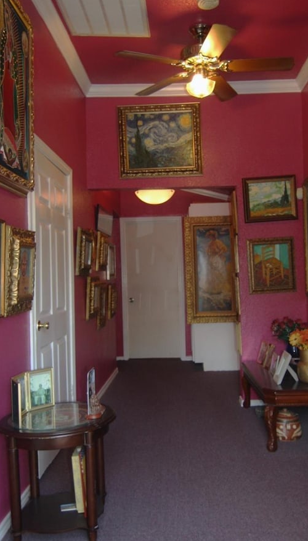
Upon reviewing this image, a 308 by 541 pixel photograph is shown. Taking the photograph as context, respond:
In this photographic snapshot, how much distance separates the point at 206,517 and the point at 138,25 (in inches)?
126

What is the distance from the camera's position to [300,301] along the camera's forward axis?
4704 millimetres

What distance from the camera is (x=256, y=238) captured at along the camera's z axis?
4697 mm

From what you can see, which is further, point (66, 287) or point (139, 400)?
point (139, 400)

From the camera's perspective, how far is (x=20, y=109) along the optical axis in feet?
8.32

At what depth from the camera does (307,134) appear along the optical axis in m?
4.46

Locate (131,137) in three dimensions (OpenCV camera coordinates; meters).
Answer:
(-0.22, -1.27, 4.62)

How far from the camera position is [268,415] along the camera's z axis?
3.61 meters

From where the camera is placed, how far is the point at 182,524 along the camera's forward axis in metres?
2.56

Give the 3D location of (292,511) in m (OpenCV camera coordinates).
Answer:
(0.75, 1.31, 2.69)

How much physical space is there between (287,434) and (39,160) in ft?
8.91

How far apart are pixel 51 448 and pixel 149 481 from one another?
3.66 feet

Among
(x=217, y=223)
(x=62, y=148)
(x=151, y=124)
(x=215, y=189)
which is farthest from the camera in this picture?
(x=217, y=223)

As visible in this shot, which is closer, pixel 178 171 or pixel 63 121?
pixel 63 121

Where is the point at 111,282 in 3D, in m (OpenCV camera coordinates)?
(-0.53, 0.16, 6.14)

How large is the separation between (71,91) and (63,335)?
2.00 m

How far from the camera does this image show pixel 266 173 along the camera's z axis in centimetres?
468

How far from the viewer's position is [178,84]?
180 inches

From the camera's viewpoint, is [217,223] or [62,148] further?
[217,223]

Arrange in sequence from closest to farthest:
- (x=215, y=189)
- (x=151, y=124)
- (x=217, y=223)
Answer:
1. (x=151, y=124)
2. (x=215, y=189)
3. (x=217, y=223)

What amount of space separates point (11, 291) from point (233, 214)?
2959 mm

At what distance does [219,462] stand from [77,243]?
6.64 feet

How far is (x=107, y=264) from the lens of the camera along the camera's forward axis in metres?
5.62
